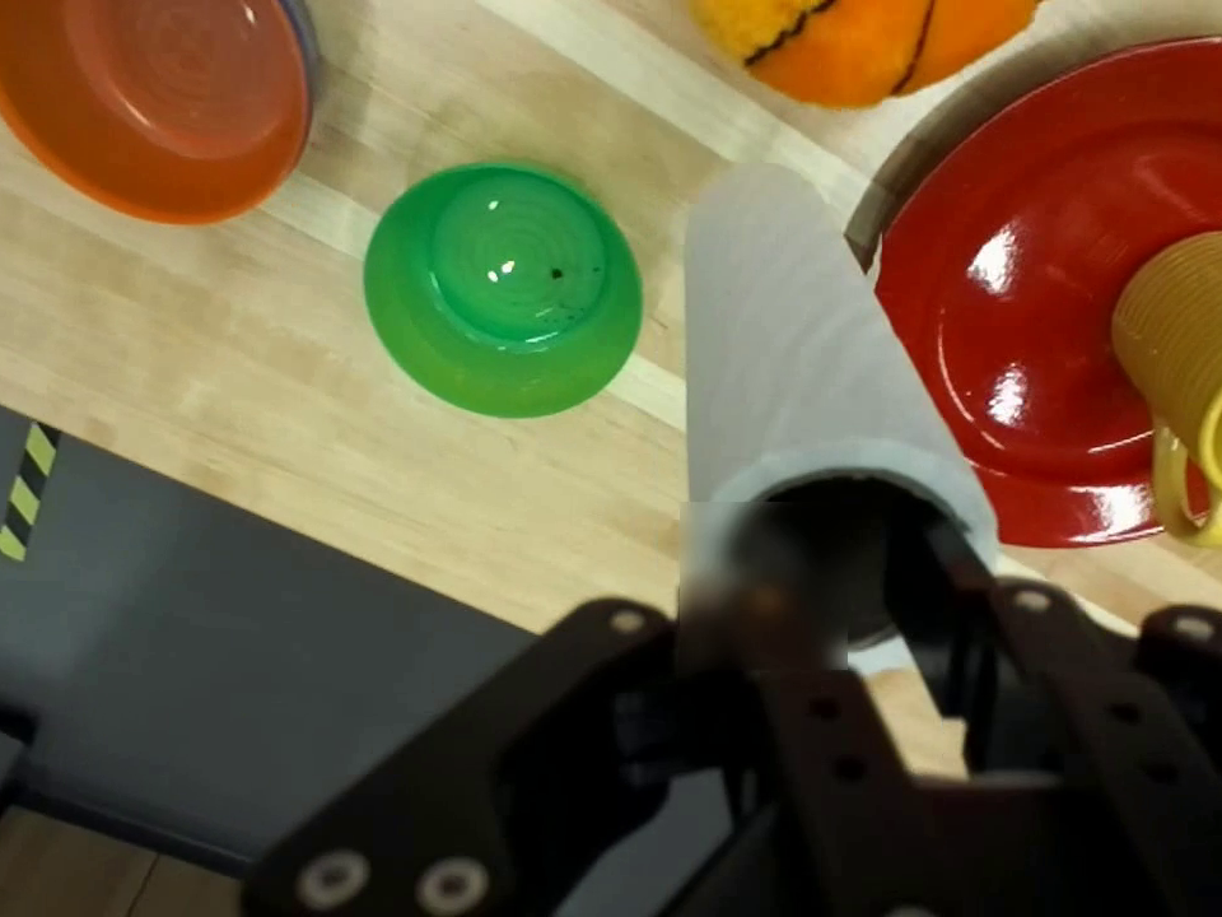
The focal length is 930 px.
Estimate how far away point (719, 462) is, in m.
0.163
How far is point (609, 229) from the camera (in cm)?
39.4
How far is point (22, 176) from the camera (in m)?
0.416
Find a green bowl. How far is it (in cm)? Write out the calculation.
Position in the image: (500, 387)
Edge pixels: (364, 291), (642, 291)
Apparent size = 642 - 364 = 278 px
Actual size ≈ 11.8 cm
Distance = focal length * actual size / apparent size = 930 * 11.8 / 278 = 39.5 cm
